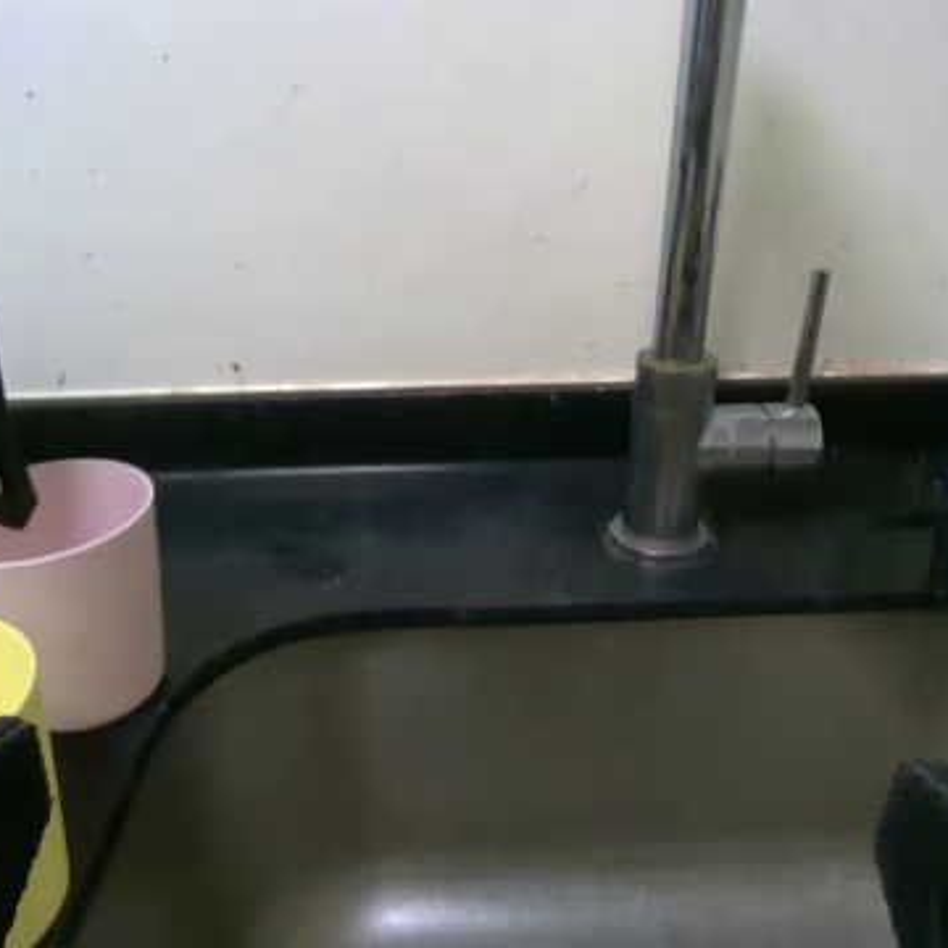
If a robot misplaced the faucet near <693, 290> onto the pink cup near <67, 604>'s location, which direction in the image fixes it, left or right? right
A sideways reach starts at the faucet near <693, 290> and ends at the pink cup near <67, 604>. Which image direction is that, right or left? left
